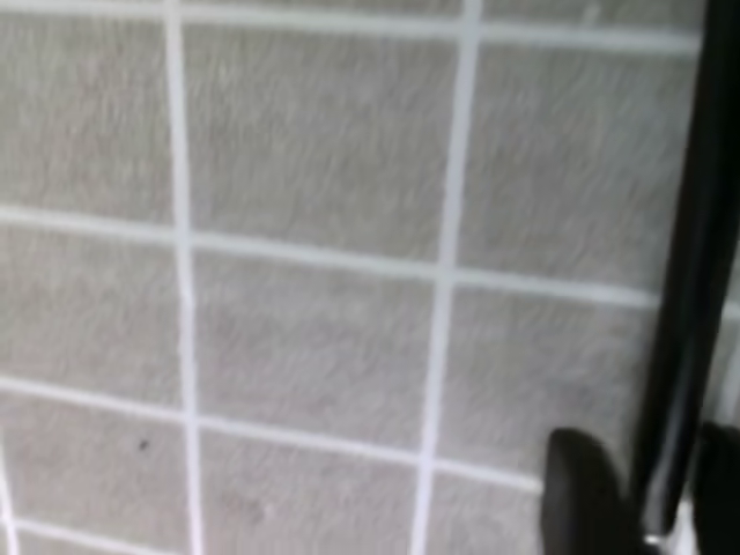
| estimated depth of the pen at (683, 267) | 10 centimeters. |
| the cloth at (301, 324) camera distance | 13 centimeters. |
| depth reading for point (50, 68) | 12 centimeters. |
